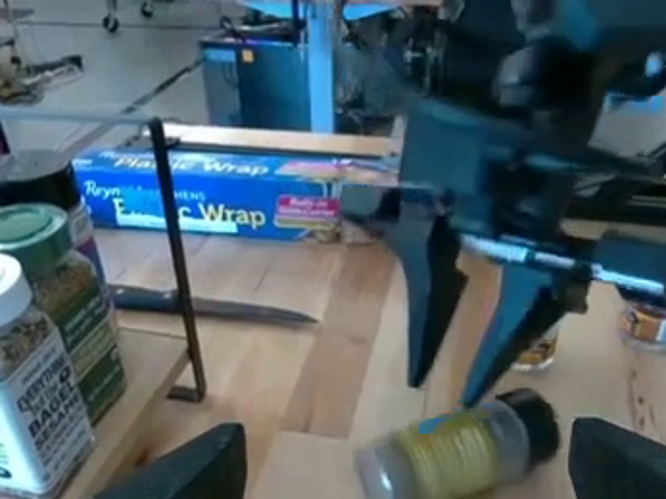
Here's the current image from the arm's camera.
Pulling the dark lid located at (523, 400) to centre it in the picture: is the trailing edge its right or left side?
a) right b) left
a)
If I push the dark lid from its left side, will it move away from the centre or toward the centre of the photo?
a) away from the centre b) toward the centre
a)
